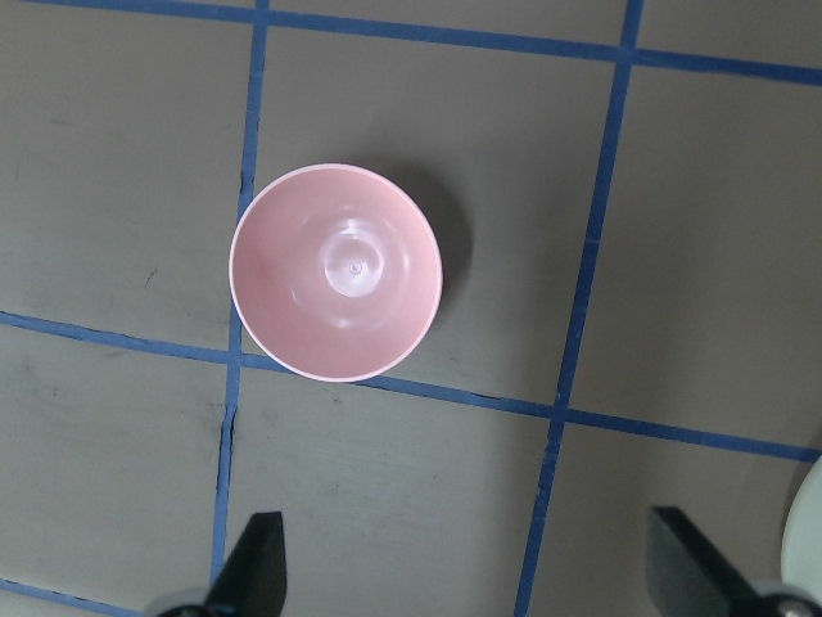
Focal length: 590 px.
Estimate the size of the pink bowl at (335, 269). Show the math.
Actual span: about 13.5 cm
Edges: (335, 165), (335, 381)
Span in pixels = 381 - 165 = 216 px
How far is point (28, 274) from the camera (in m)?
0.457
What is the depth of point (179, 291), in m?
0.442
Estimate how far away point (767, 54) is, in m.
0.363
